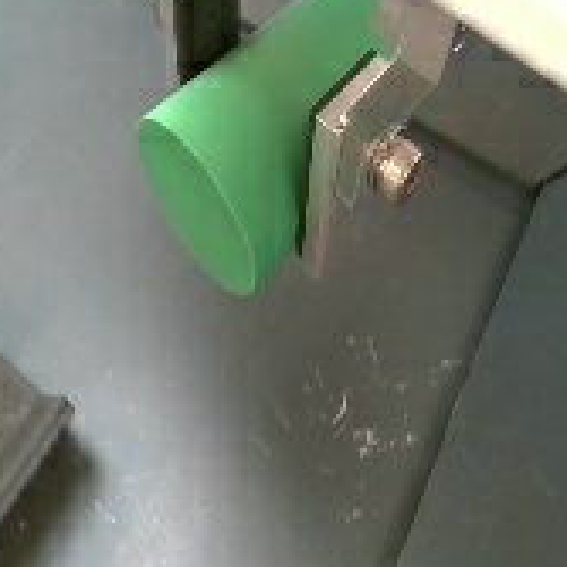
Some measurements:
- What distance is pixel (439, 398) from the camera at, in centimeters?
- 23.9 centimeters
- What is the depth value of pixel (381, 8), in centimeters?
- 10.4 centimeters
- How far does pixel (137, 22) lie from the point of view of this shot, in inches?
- 13.2 inches
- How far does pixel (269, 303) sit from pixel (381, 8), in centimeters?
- 15.9 centimeters
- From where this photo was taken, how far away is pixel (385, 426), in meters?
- 0.232 meters
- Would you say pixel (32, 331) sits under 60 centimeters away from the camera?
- yes
